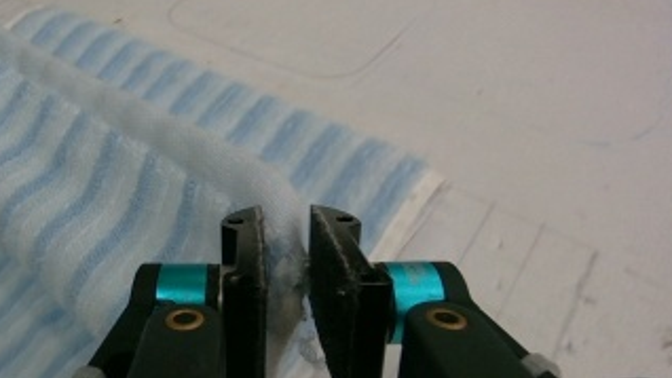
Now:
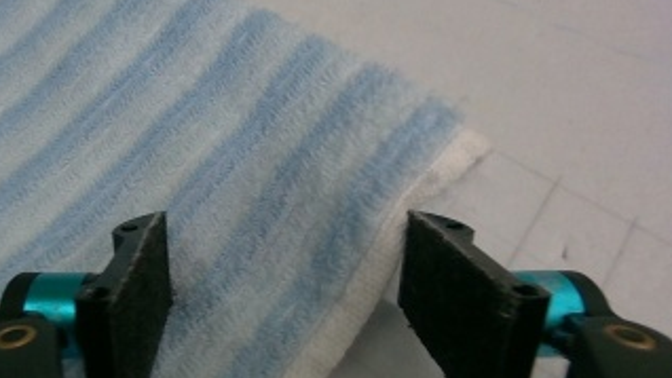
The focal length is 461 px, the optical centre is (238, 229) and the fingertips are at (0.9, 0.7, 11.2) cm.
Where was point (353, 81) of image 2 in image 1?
[361, 147]
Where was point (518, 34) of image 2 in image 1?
[464, 117]
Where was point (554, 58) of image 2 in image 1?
[488, 131]
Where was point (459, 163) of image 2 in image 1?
[427, 191]
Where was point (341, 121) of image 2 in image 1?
[356, 171]
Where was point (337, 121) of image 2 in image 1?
[353, 171]
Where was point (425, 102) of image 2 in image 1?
[404, 158]
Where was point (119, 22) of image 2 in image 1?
[211, 118]
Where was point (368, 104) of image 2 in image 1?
[371, 161]
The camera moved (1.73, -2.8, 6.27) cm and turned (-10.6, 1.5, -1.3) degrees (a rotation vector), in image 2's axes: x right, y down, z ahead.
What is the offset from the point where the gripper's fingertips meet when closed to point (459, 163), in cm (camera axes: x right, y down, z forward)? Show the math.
Same point in image 1: (427, 191)
Lens distortion: small
Corrected for the turn = (427, 191) rotated by (10.6, -1.5, 1.3) degrees = (421, 108)
Disparity in y = 108 - 163 = -55 px
Pixels from centre = 108 - 229 = -121 px
Depth = (focal length × move down - pixels from centre × move ahead) / disparity = (461 × (-2.8) - (-121) × 6.27) / (-55) = (-1290.8 - (-758.67)) / (-55) = -532.13 / (-55) = 9.7 cm
Right of the camera = (x - centre x) × depth / focal length = (459 - 238) × 9.7 / 461 = 4.7 cm
Down from the camera = (y - centre y) × depth / focal length = (163 - 229) × 9.7 / 461 = -1.4 cm
From the fingertips = (right, down, depth) - fingertips = (4.7, -1.4, 9.7) - (0.9, 0.7, 11.2) = (3.8, -2.1, -1.5) cm
If I closed now, would that point be between the fingertips? no
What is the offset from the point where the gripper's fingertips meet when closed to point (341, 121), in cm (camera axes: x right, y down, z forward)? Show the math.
Same point in image 1: (356, 171)
Lens distortion: small
Corrected for the turn = (356, 171) rotated by (10.6, -1.5, 1.3) degrees = (350, 85)
Disparity in y = 85 - 121 = -36 px
Pixels from centre = 85 - 229 = -144 px
Depth = (focal length × move down - pixels from centre × move ahead) / disparity = (461 × (-2.8) - (-144) × 6.27) / (-36) = (-1290.8 - (-902.88)) / (-36) = -387.92 / (-36) = 10.8 cm
Right of the camera = (x - centre x) × depth / focal length = (341 - 238) × 10.8 / 461 = 2.4 cm
Down from the camera = (y - centre y) × depth / focal length = (121 - 229) × 10.8 / 461 = -2.5 cm
From the fingertips = (right, down, depth) - fingertips = (2.4, -2.5, 10.8) - (0.9, 0.7, 11.2) = (1.5, -3.2, -0.4) cm
If I closed now, would that point be between the fingertips? no
